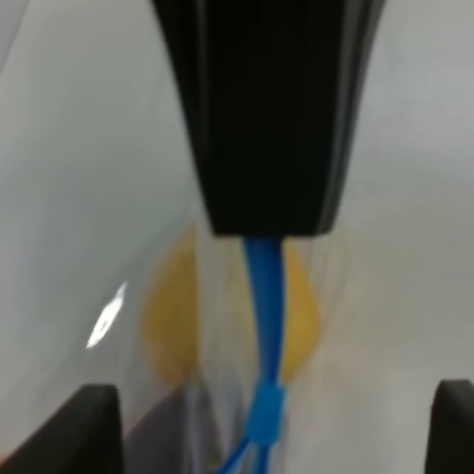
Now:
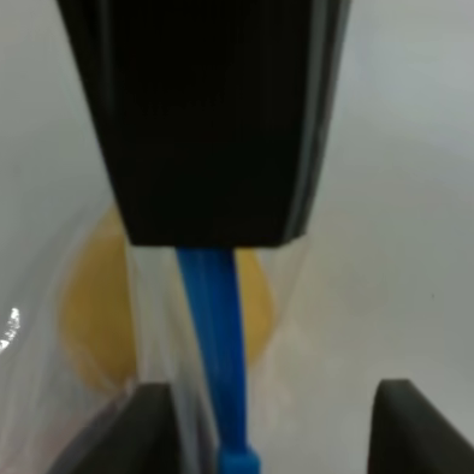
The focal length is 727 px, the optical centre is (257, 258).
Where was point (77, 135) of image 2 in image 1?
[140, 161]
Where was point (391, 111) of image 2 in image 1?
[414, 140]
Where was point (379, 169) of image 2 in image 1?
[404, 190]
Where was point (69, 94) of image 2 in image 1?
[132, 125]
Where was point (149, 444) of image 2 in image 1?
on the gripper
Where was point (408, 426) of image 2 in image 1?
on the gripper
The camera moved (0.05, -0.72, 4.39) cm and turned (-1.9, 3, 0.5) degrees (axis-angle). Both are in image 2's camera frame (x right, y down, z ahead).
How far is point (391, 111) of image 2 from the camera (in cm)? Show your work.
Match in image 1: (414, 140)
Lens distortion: small
With the camera's turn undone = (414, 140) rotated by (1.9, -3, -0.5) degrees = (374, 115)
Shift in x = 374 - 391 = -17 px
Pixels from centre = 374 - 257 = 117 px
Depth = (focal length * move right - pixels from centre * move ahead) / shift = (727 * 0.05 - 117 * 4.39) / (-17) = (36.35 - 513.63) / (-17) = -477.28 / (-17) = 28.1 cm
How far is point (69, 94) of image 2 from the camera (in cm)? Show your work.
Match in image 1: (132, 125)
Lens distortion: small
With the camera's turn undone = (132, 125) rotated by (1.9, -3, -0.5) degrees = (90, 100)
Shift in x = 90 - 69 = 21 px
Pixels from centre = 90 - 257 = -167 px
Depth = (focal length * move right - pixels from centre * move ahead) / shift = (727 * 0.05 - (-167) * 4.39) / 21 = (36.35 - (-733.13)) / 21 = 769.48 / 21 = 36.6 cm
